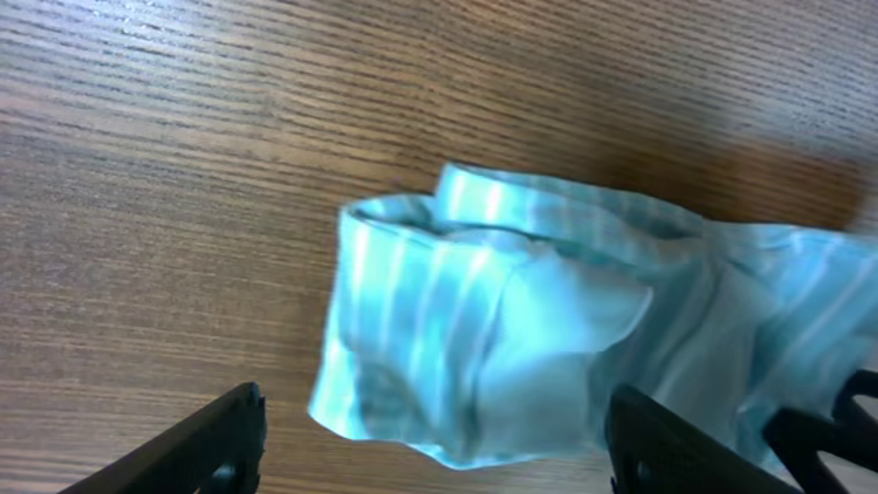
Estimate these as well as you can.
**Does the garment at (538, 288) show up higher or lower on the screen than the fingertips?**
Higher.

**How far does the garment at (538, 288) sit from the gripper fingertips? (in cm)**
5.0 cm.

